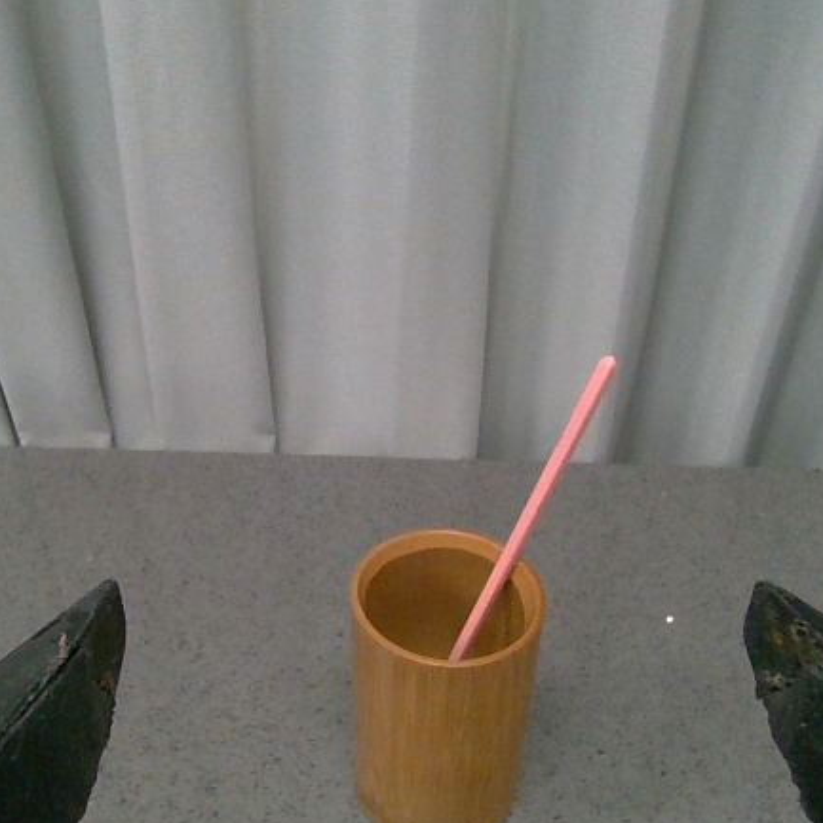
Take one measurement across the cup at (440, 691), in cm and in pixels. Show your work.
Physical size: about 7.5 cm
Endpoints: (354, 691), (531, 691)
Size in pixels = 531 - 354 = 177 px
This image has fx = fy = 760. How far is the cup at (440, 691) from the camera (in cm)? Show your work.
Distance from the camera = focal length * physical size / size in pixels = 760 * 7.5 / 177 = 32.2 cm
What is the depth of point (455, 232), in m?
0.540
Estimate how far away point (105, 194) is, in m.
0.556
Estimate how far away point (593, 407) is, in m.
0.315
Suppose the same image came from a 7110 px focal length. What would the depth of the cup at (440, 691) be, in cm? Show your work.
Distance from the camera = focal length * physical size / size in pixels = 7110 * 7.5 / 177 = 301.3 cm
